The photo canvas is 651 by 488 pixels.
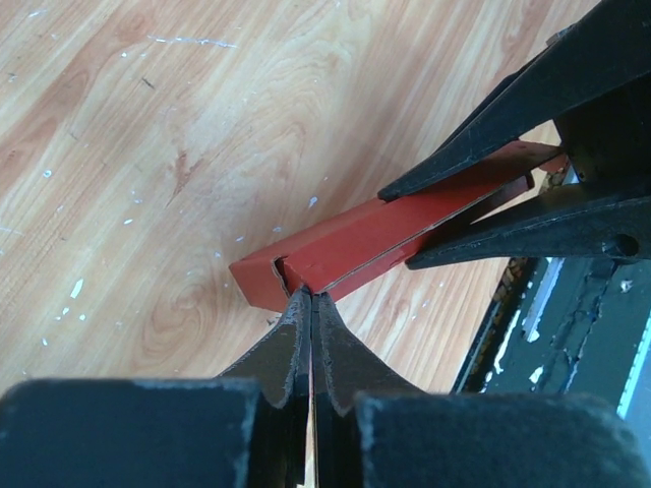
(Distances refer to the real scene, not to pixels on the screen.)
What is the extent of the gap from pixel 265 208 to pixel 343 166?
5.4cm

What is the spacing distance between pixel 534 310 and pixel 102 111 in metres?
0.292

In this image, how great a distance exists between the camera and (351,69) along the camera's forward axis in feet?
0.863

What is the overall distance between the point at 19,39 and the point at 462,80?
0.252 metres

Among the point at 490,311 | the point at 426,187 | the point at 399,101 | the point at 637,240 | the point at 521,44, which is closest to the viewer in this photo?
the point at 637,240

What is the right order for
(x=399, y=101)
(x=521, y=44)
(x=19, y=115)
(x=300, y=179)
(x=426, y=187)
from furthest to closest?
(x=521, y=44) > (x=399, y=101) > (x=300, y=179) > (x=19, y=115) > (x=426, y=187)

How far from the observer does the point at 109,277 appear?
8.02 inches

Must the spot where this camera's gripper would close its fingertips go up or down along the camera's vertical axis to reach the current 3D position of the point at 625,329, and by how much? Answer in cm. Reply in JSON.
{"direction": "down", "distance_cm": 4.7}

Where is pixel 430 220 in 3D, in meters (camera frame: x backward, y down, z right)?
(-0.164, -0.009, 0.039)

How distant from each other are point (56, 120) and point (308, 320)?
16.7 cm

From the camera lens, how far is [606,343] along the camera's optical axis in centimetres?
32.7

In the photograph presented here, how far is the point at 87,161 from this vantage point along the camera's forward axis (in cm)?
20.4

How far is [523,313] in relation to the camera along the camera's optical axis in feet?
0.992

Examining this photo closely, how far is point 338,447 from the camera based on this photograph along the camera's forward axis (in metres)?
0.049

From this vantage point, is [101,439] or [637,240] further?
[637,240]

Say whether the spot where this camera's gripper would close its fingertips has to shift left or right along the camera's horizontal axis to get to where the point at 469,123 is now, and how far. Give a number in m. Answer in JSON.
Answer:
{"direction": "right", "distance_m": 0.053}

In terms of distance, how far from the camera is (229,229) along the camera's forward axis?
22.7cm

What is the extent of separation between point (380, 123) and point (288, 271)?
15.0 cm

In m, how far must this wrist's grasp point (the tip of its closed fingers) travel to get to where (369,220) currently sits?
0.039

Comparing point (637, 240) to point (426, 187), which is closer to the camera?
point (637, 240)

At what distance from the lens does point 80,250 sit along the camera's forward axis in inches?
7.86

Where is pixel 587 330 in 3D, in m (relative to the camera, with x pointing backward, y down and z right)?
(-0.320, 0.063, 0.190)

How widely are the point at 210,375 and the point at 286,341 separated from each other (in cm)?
13.7

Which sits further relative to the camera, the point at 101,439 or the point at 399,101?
the point at 399,101

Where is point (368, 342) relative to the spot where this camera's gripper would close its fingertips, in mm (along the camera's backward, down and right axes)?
(-105, 38, 29)

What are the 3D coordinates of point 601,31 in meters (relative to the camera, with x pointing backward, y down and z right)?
(-0.110, -0.053, 0.068)

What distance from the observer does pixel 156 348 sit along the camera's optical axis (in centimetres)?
20.9
